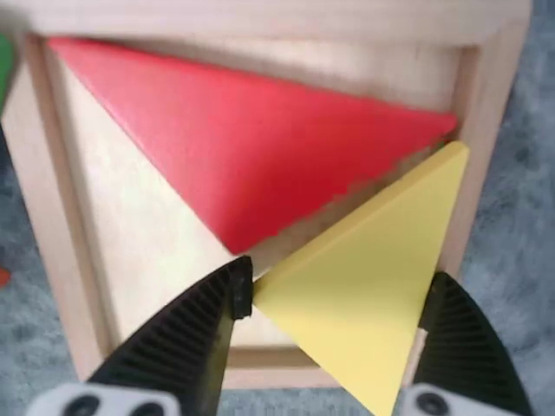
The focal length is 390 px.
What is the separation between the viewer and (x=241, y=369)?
0.435 feet

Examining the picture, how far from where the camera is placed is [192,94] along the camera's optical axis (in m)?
0.093

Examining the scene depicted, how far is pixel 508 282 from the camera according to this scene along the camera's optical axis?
0.127 m

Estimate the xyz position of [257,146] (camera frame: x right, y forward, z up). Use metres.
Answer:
(-0.007, 0.099, 0.016)

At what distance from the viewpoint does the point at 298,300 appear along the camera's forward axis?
0.112m

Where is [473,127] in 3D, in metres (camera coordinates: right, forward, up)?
(0.045, 0.094, 0.019)

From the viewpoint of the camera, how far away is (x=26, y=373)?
0.487 feet

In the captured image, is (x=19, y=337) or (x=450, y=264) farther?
(x=19, y=337)

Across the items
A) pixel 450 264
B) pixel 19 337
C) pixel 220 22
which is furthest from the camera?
pixel 19 337

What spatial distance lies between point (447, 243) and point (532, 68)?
4.8cm

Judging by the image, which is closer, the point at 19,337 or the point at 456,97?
the point at 456,97

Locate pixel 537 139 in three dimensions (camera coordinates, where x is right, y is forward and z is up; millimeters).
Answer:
(67, 105, 19)

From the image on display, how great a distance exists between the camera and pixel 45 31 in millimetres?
87

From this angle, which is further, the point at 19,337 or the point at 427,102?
the point at 19,337

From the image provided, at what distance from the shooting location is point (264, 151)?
0.099m

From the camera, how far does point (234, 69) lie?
0.095 metres

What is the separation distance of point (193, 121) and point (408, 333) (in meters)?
0.085

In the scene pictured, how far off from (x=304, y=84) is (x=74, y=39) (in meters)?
0.054

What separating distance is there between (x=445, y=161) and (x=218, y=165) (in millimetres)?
56

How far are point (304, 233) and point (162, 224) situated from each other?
43mm

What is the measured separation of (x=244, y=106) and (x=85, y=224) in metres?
0.062

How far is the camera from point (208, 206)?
4.20 inches

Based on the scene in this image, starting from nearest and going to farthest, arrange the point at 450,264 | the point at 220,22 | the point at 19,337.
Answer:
1. the point at 220,22
2. the point at 450,264
3. the point at 19,337
